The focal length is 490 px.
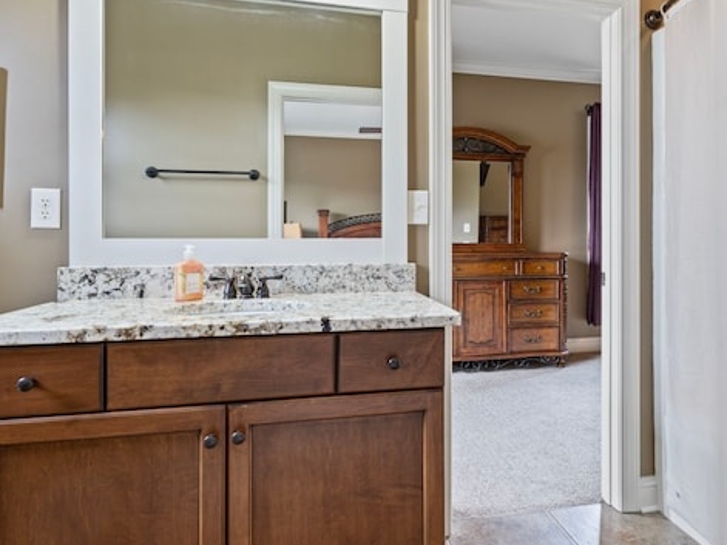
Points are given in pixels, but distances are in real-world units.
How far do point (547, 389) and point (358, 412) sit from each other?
2.52 meters

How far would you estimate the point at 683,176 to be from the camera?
1.60m

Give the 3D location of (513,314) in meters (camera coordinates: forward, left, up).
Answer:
(3.71, -1.16, -0.32)

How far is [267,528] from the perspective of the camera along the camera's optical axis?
1.14m

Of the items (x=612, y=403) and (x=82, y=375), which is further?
(x=612, y=403)

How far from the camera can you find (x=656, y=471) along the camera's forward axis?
1.84 meters

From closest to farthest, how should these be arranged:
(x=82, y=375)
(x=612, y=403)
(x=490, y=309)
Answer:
(x=82, y=375), (x=612, y=403), (x=490, y=309)

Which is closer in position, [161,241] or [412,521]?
[412,521]

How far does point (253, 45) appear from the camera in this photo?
1.64m

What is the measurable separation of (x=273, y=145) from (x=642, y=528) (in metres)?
1.88

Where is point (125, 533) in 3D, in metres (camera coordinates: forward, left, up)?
(1.10, 0.49, -0.54)

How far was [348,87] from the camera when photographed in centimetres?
168

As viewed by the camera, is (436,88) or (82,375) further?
(436,88)

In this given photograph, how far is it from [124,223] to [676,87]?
1.90 m

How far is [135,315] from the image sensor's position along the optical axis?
47.2 inches

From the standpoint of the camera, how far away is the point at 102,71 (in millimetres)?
1549

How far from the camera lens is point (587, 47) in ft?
11.7

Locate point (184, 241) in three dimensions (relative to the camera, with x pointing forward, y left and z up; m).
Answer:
(1.61, 0.56, 0.10)

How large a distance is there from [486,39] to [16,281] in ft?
10.6

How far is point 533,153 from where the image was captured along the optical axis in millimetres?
4139

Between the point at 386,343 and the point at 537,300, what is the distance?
9.47 ft

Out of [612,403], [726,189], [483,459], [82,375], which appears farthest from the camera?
[483,459]

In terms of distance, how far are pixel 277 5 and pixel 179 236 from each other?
2.70ft
